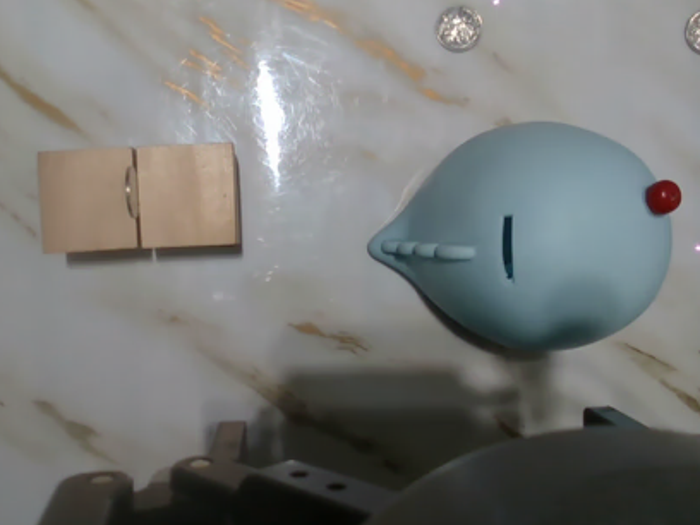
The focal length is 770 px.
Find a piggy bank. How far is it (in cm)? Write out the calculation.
Pixel: (529, 237)
Edges: (446, 159), (640, 312)
Apparent size = √((640 - 446)² + (312 - 159)²) = 247 px
True size ≈ 11.0 cm
Depth = focal length × true size / apparent size = 770 × 11.0 / 247 = 34.3 cm
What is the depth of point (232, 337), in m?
0.43
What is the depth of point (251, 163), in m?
0.43
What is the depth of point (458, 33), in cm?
42.3
